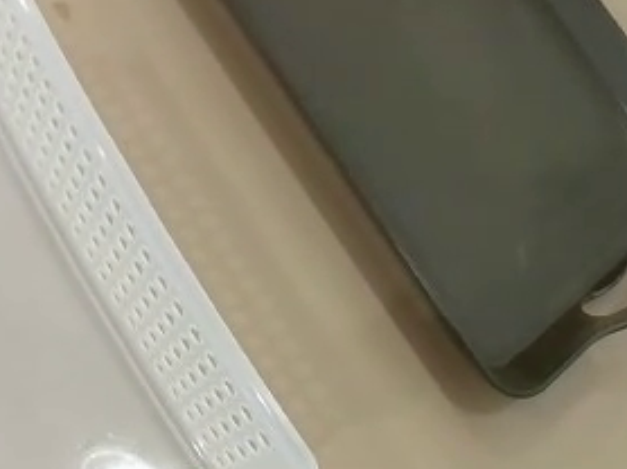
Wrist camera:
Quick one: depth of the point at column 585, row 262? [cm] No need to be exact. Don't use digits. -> Forty-nine centimetres.
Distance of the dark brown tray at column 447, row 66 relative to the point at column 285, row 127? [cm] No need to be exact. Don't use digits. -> Thirteen centimetres.
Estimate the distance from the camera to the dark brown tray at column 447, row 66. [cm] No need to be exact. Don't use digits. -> Fifty centimetres.
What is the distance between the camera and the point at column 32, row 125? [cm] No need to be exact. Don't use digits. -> Thirty-four centimetres.
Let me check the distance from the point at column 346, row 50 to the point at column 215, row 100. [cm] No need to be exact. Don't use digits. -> Nine centimetres.
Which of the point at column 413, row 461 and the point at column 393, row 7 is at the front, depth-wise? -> The point at column 413, row 461.
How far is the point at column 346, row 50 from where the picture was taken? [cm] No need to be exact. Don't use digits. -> Forty-seven centimetres.
